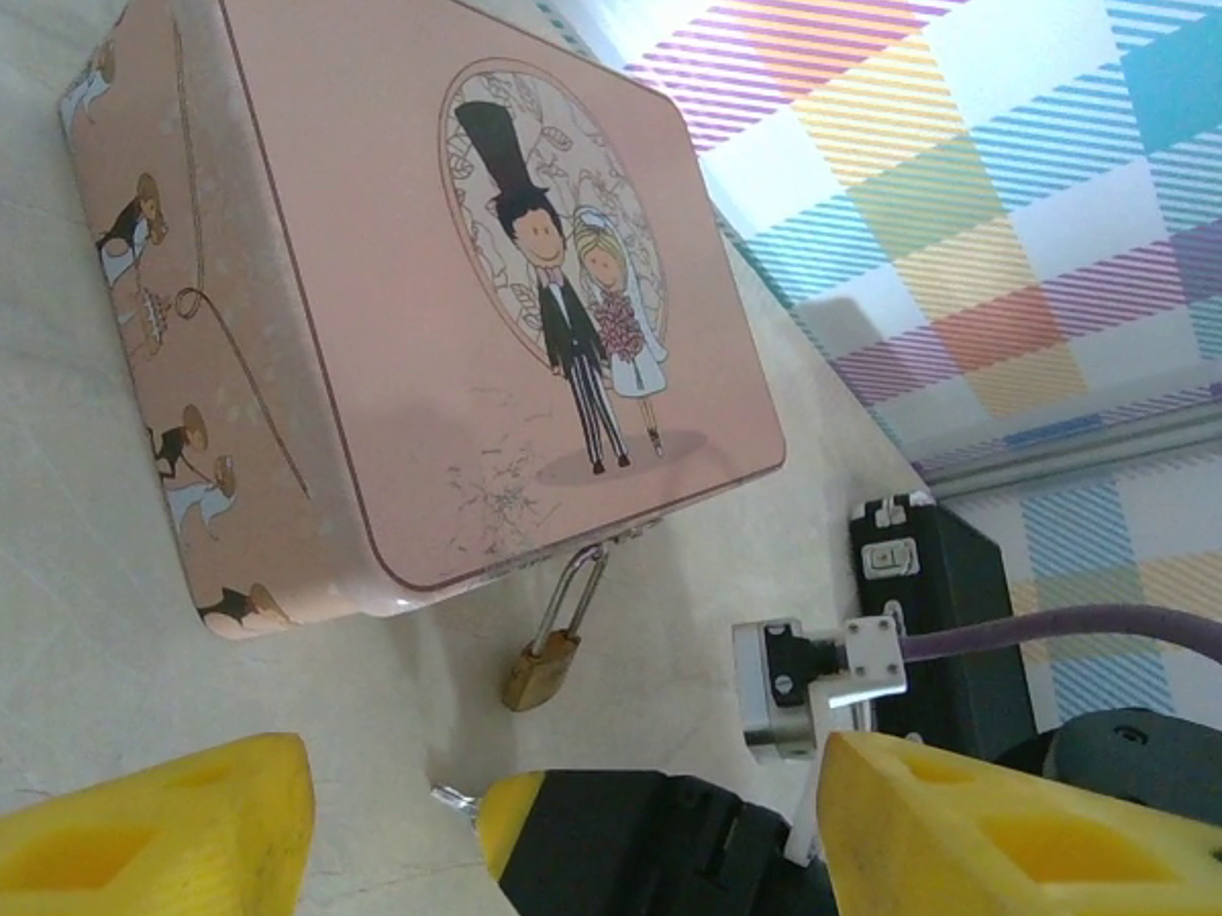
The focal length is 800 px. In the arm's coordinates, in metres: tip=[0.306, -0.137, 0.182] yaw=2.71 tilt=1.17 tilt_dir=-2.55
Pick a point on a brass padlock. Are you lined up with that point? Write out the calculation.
Brass padlock: pixel (543, 664)
Going straight down, the gripper lands at: (20, 815)
Error right in the picture ~ 0.153 m
Error up in the picture ~ 0.057 m
Picture right, in the arm's axes = (cos(yaw), sin(yaw)) = (cos(2.71), sin(2.71)) = (-0.908, 0.418)
Picture up, in the arm's axes = (-sin(yaw), cos(yaw)) = (-0.418, -0.908)
Move = error right * picture right + error up * picture up = 0.153 * (-0.908, 0.418) + 0.057 * (-0.418, -0.908) = (-0.163, 0.012) m
Goal = tip + move = (0.306, -0.137) + (-0.163, 0.012) = (0.143, -0.125) m
Distance to move = sqrt((-0.163)**2 + 0.012**2) = 0.163 m
Lined up (within 0.02 m)? 0.163 >= 0.02, so no
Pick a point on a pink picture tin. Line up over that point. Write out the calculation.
Pink picture tin: pixel (409, 247)
Going straight down, the gripper lands at: (20, 815)
Error right in the picture ~ 0.024 m
Error up in the picture ~ 0.134 m
Picture right, in the arm's axes = (cos(yaw), sin(yaw)) = (cos(2.71), sin(2.71)) = (-0.908, 0.418)
Picture up, in the arm's axes = (-sin(yaw), cos(yaw)) = (-0.418, -0.908)
Move = error right * picture right + error up * picture up = 0.024 * (-0.908, 0.418) + 0.134 * (-0.418, -0.908) = (-0.078, -0.112) m
Goal = tip + move = (0.306, -0.137) + (-0.078, -0.112) = (0.228, -0.249) m
Distance to move = sqrt((-0.078)**2 + (-0.112)**2) = 0.136 m
Already lined up (within 0.02 m)? 0.136 >= 0.02, so no
